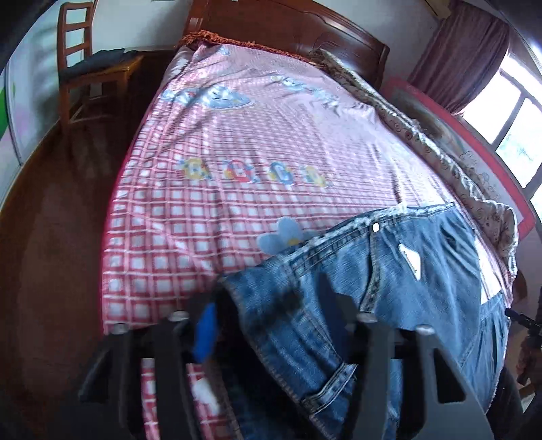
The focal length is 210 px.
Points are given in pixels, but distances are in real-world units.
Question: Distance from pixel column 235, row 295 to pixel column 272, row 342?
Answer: 1.2 in

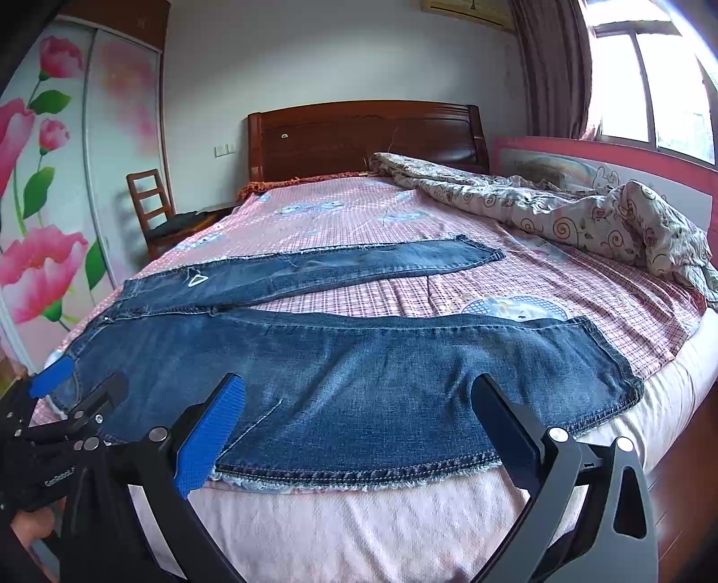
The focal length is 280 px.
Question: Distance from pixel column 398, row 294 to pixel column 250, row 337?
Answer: 7.5 in

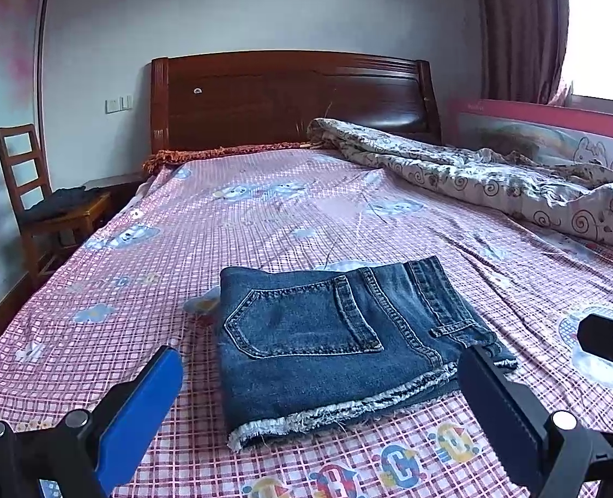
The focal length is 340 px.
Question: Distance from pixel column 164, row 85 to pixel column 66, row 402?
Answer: 71.8 in

